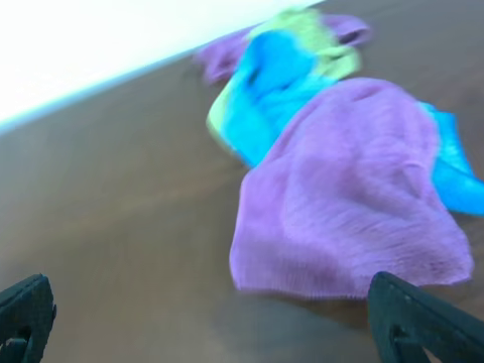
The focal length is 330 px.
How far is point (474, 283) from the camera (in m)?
0.207
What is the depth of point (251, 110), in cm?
32.7
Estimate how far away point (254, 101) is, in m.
0.331
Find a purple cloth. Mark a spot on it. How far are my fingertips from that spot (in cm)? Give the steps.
Where the fingertips would meet: pixel (205, 300), depth ≈ 9.5 cm
Purple cloth: pixel (344, 217), depth ≈ 21.3 cm
Ahead = object depth − fingertip depth = 21.3 − 9.5 = 11.8 cm
Right of the fingertips ≈ 9.1 cm
Down from the fingertips ≈ -1.0 cm
Distance = √(ahead² + right² + down²) = √(11.8² + 9.1² + (-1.0)²) = 14.9 cm
